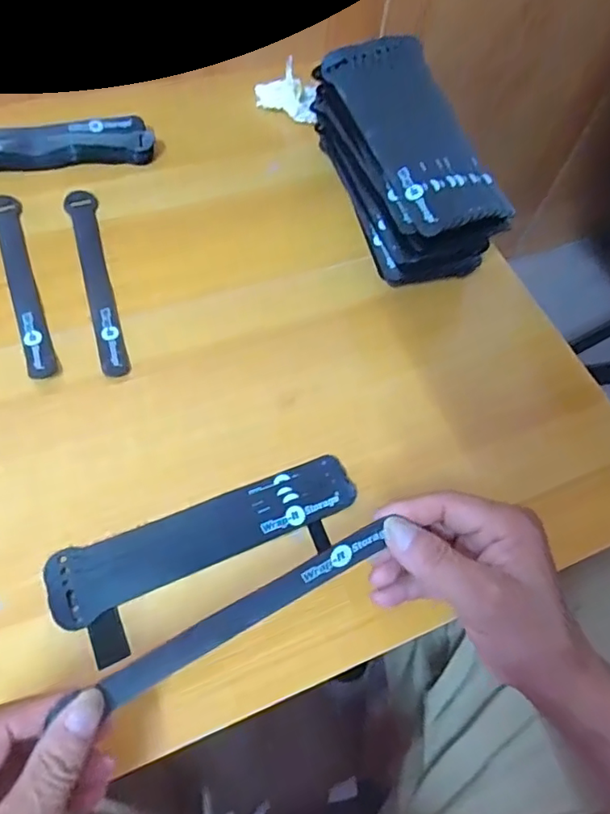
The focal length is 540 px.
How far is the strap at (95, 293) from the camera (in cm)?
44.8
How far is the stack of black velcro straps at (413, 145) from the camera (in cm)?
45.5
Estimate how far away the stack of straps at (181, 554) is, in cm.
35.8
